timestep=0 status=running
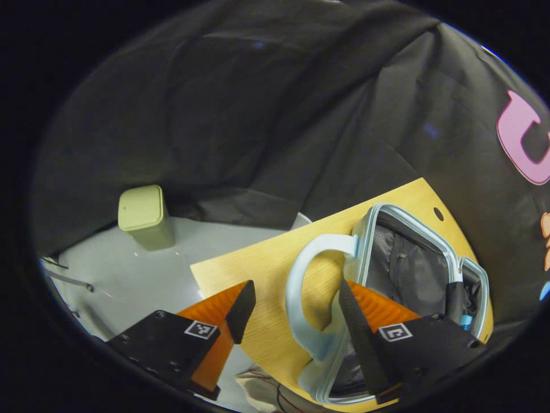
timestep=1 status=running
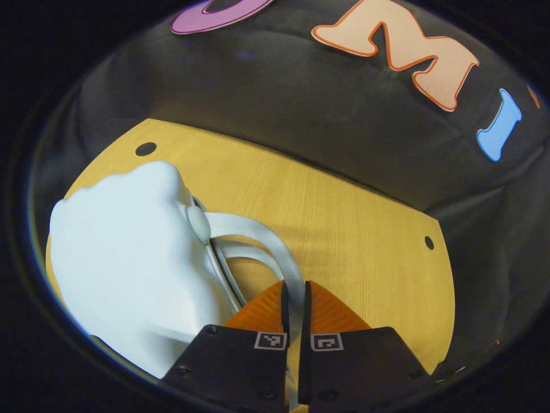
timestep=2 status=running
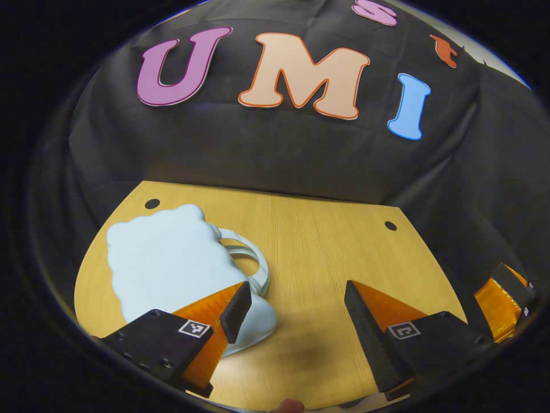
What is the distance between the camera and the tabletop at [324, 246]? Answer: 45.8 cm
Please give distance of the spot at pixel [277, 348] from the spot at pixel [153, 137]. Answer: 70.1 cm
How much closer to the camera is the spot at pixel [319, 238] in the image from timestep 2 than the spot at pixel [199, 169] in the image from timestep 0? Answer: 8.1 cm
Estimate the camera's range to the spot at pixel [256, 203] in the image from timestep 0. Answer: 81.5 cm
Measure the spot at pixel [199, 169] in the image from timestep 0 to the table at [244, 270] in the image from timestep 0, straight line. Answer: 49.7 cm
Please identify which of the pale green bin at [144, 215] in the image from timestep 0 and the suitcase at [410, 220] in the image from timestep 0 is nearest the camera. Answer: The suitcase
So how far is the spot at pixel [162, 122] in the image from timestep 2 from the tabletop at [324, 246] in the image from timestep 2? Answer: 63.5 cm
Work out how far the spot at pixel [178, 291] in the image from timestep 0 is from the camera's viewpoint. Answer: 64.0 cm
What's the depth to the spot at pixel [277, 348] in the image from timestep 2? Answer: 23.0 cm
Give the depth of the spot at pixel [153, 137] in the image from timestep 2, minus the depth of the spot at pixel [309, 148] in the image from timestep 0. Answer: -20.4 cm
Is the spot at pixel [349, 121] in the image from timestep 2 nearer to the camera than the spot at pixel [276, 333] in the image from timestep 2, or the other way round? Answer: The spot at pixel [276, 333] in the image from timestep 2
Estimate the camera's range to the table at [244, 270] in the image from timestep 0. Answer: 17.0 cm
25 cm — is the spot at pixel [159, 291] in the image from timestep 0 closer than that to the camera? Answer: No
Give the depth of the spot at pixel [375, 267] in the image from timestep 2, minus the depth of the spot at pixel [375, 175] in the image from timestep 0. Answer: -26.1 cm
